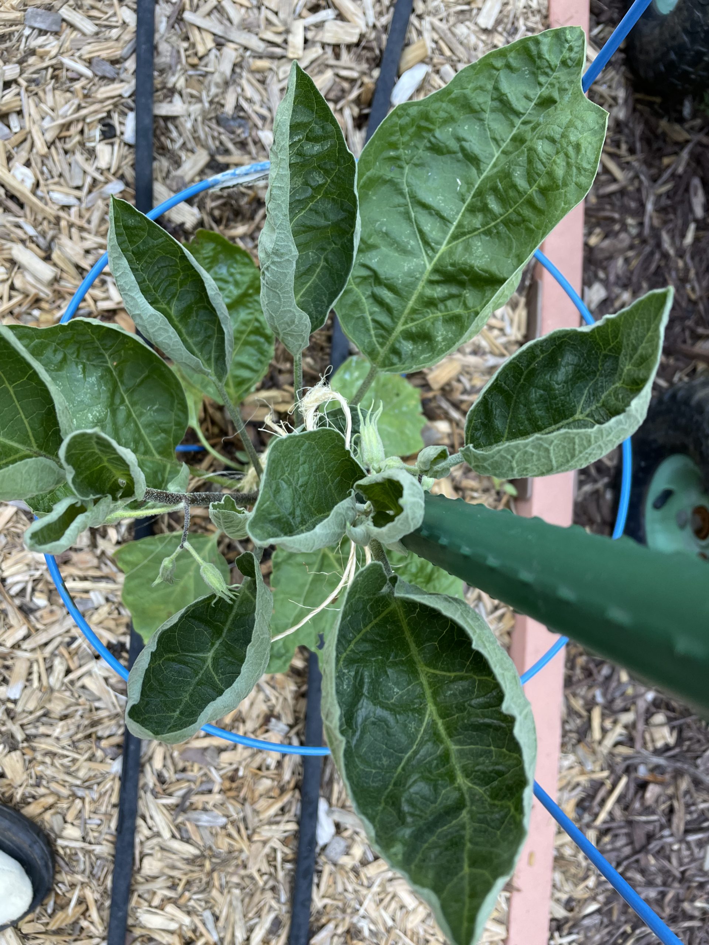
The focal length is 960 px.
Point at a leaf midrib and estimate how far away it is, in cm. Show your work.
Location: (456, 221)
Edges: (377, 363), (567, 43)
Apparent size = √((567 - 377)² + (363 - 43)²) = 372 px
True size ≈ 20.6 cm
Distance = focal length × true size / apparent size = 960 × 20.6 / 372 = 53.2 cm
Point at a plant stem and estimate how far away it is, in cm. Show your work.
Location: (198, 498)
Edges: (146, 497), (256, 498)
Apparent size = √((256 - 146)² + (498 - 497)²) = 110 px
True size ≈ 5.8 cm
Distance = focal length × true size / apparent size = 960 × 5.8 / 110 = 50.6 cm
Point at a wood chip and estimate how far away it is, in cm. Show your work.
Location: (225, 31)
Edges: (182, 13), (265, 48)
Apparent size = √((265 - 182)² + (48 - 13)²) = 90 px
True size ≈ 6.4 cm
Distance = focal length × true size / apparent size = 960 × 6.4 / 90 = 68.3 cm
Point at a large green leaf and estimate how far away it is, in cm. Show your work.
Location: (467, 196)
Edges: (368, 355), (578, 26)
Apparent size = √((578 - 368)² + (355 - 26)²) = 390 px
True size ≈ 19.9 cm
Distance = focal length × true size / apparent size = 960 × 19.9 / 390 = 49.0 cm
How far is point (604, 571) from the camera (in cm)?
31.2
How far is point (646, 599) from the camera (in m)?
0.30
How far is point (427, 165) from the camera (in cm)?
49.0
